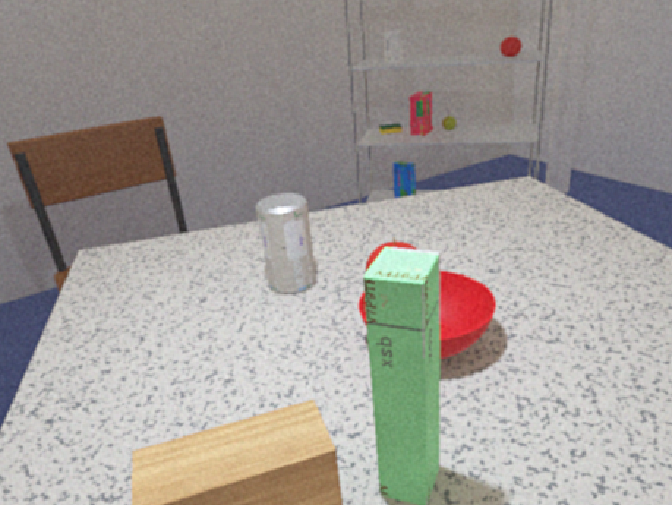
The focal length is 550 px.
Of the can at (287, 242) and the box at (406, 369), which has the smaller depth?
A) the can
B) the box
B

whether pixel (125, 447) is farther from the viewer than pixel (169, 472)
A) Yes
B) No
A

Estimate the distance that separates the box at (406, 369) and the can at (287, 242).
A) 66 cm
B) 21 cm
C) 37 cm
C

please estimate depth for the block at (234, 491)
A) 36 cm
B) 20 cm
C) 64 cm
A

